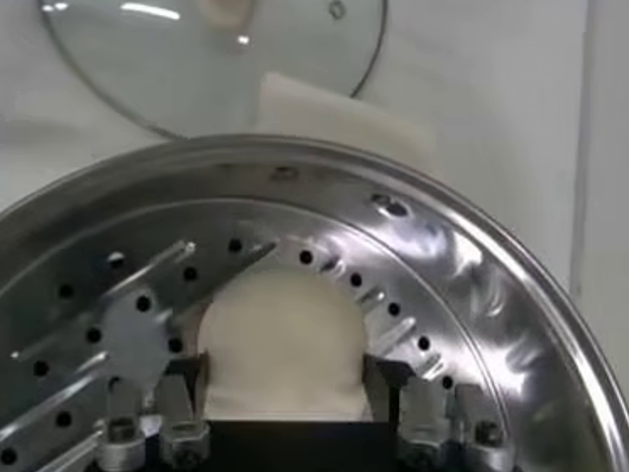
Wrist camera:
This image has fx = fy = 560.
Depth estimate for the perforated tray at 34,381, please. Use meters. The depth is 0.217 m.
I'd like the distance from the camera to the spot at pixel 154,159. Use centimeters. Approximately 18.3 cm.
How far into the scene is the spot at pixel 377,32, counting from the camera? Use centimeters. Depth: 47.9 cm.
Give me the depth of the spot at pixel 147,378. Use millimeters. The camera is 232 mm from the spot at pixel 147,378.
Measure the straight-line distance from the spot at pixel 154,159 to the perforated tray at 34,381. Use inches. Around 4.3 in, point to point.
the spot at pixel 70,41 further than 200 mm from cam Yes.
